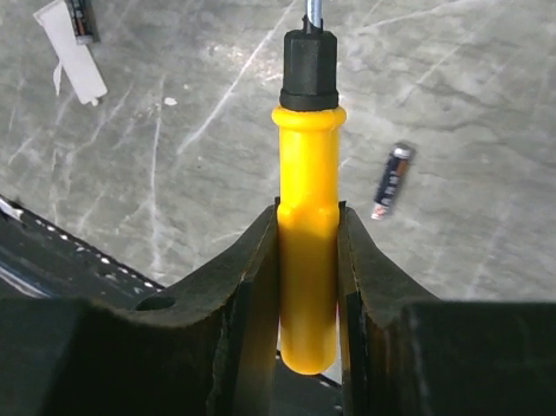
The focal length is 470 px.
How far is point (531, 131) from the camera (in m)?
0.219
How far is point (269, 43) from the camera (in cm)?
24.8
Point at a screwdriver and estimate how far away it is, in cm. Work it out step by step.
Position in the image: (309, 115)
Edge pixels: (279, 126), (340, 126)
Size in pixels = 340 − 279 = 61 px
True size ≈ 1.5 cm
Depth = focal length × true size / size in pixels = 470 × 1.5 / 61 = 11.6 cm
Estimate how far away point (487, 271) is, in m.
0.246
